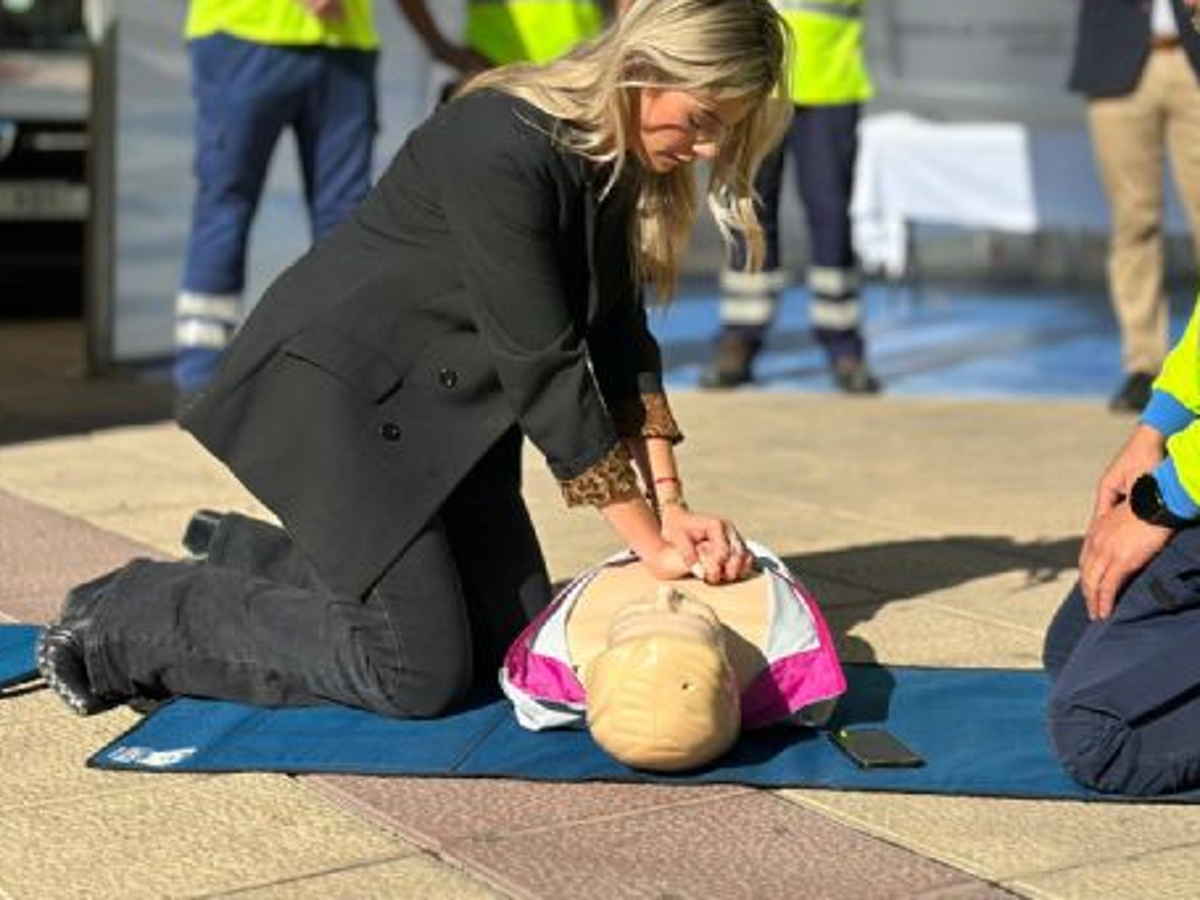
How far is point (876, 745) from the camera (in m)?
3.795
